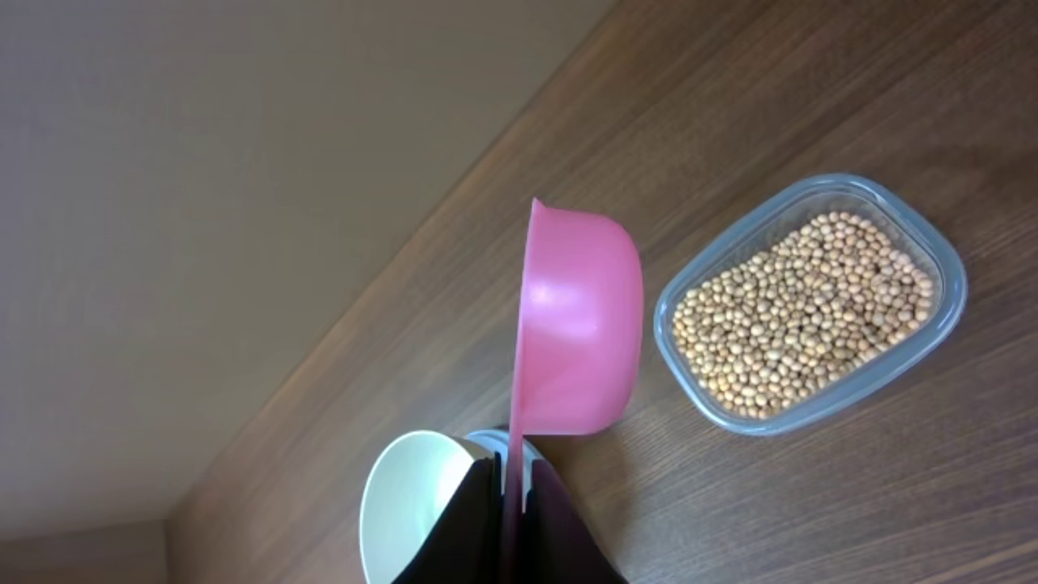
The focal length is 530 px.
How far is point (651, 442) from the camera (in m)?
0.422
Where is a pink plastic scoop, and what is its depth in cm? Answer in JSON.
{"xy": [578, 343], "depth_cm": 9.5}
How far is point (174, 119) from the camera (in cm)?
42.4
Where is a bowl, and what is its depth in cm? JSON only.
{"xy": [827, 193], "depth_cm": 31.1}
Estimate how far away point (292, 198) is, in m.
0.536
